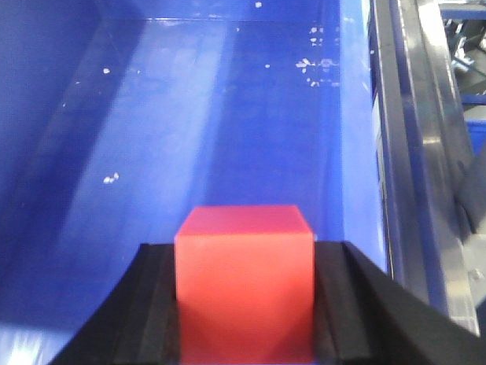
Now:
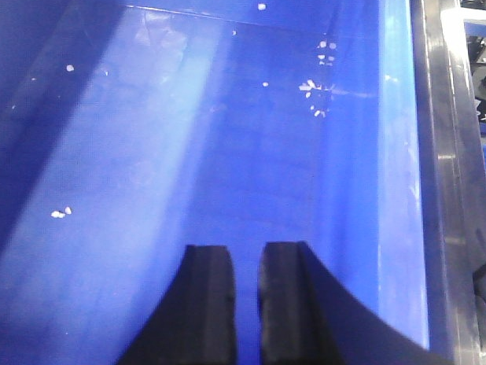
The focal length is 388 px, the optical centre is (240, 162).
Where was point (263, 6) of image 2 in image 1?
[260, 4]
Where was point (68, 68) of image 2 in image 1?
[105, 70]
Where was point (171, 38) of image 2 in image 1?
[185, 40]
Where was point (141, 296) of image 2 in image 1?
hidden
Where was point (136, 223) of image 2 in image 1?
[171, 180]
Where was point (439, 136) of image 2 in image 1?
[419, 88]
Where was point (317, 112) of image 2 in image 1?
[313, 83]
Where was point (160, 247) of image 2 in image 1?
[191, 196]
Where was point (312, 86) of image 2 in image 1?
[307, 63]
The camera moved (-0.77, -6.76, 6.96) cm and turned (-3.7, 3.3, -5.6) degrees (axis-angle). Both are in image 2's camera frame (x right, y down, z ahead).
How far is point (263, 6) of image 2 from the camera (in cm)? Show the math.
Match in image 1: (260, 4)
Lens distortion: small
Without the rotation = (260, 4) rotated by (3.7, -3.3, 5.6) degrees = (255, -24)
Disparity in y = -24 - 6 = -30 px
Pixels from centre = -24 - 162 = -186 px
Depth = (focal length * move down - pixels from centre * move ahead) / disparity = (388 * (-6.76) - (-186) * 6.96) / (-30) = (-2622.88 - (-1294.56)) / (-30) = -1328.32 / (-30) = 44.3 cm
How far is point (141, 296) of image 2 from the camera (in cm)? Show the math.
Match in image 1: hidden, so can't triangulate
Estimated depth ~ 30.4 cm
